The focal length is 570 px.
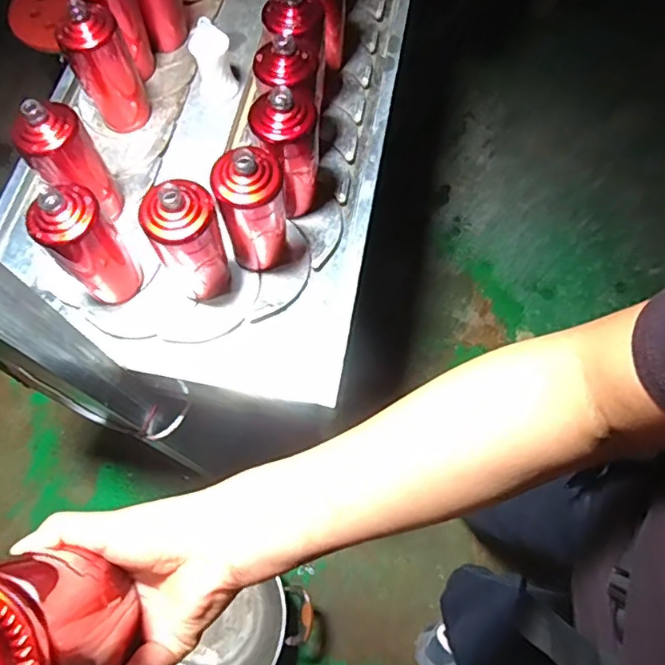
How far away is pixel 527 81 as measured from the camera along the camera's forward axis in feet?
5.928

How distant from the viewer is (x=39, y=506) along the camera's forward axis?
4.591ft

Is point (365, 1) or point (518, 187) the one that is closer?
point (365, 1)

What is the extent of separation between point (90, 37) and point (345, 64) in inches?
15.92

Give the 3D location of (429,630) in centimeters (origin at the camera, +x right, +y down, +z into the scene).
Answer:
(20.4, 63.2, 123.1)

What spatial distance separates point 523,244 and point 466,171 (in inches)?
10.87

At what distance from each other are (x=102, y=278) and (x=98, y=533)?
0.470m

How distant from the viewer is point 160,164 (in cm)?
85.8

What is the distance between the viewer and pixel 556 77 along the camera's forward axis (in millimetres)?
1791

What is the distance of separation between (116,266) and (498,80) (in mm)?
1536

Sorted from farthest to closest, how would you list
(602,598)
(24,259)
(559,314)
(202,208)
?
1. (559,314)
2. (24,259)
3. (202,208)
4. (602,598)

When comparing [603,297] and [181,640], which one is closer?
[181,640]

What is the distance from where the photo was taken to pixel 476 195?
167.9 centimetres

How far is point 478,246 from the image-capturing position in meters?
1.619

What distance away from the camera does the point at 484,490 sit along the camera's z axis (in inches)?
12.36

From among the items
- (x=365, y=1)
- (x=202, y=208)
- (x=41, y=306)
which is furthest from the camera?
(x=365, y=1)

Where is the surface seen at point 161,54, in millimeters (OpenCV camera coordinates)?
(-297, -481, 961)

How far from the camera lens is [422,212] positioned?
5.406 feet

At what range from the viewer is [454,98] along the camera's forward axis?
1.829 m

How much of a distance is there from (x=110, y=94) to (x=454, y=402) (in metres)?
0.766

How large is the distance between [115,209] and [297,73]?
1.080 ft

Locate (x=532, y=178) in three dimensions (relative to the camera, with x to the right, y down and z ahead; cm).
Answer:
(58.0, -45.0, 167.9)
